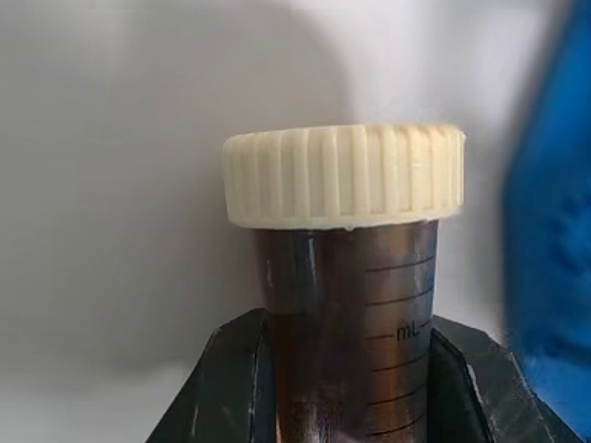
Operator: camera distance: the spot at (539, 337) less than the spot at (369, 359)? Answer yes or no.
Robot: no
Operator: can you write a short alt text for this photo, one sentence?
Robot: a dark brown tube with a ribbed cream cap is held between black gripper jaws, with something blue and blurry off to the right.
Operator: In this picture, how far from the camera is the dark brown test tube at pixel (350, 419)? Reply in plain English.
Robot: Depth: 8.2cm.
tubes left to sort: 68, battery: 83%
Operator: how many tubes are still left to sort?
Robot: 68 tubes
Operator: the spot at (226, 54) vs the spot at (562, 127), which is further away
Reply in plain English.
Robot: The spot at (562, 127).
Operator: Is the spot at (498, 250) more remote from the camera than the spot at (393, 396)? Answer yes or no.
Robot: yes
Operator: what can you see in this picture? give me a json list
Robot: ["brown tube with a cream screw cap", "black gripper jaws", "blurry blue object", "pale surface"]
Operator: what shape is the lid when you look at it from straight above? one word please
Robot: round
